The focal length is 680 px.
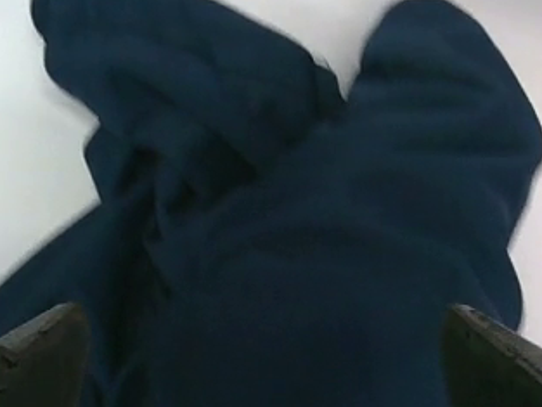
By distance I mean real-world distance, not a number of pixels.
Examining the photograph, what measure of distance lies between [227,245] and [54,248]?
7.1 cm

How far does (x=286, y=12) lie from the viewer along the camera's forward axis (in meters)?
0.331

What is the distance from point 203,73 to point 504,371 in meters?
0.187

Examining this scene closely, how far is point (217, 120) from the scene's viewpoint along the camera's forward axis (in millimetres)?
268

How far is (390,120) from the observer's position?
0.815ft

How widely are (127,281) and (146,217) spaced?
0.088 feet

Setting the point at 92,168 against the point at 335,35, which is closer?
the point at 92,168

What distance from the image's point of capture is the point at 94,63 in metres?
0.260

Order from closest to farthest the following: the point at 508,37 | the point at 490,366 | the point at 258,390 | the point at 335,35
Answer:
1. the point at 490,366
2. the point at 258,390
3. the point at 335,35
4. the point at 508,37

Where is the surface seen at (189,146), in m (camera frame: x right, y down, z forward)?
(-0.032, -0.022, 0.271)

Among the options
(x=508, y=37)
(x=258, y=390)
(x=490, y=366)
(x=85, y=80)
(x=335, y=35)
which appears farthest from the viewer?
(x=508, y=37)

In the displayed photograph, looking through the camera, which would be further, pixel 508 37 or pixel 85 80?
pixel 508 37

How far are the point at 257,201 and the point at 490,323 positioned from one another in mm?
127

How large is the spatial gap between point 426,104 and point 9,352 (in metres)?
0.184

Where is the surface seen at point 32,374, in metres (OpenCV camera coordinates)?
(-0.042, 0.030, 0.118)

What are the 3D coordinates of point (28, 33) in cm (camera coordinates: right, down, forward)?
(-10.0, -6.9, 28.1)

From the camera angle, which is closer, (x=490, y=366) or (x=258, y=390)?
(x=490, y=366)

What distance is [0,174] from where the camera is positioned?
268 mm

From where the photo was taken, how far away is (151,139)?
27.1 cm

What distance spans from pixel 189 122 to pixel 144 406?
0.112 m

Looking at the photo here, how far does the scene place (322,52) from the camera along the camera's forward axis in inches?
13.23

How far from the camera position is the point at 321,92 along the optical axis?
303mm

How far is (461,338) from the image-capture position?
138 millimetres
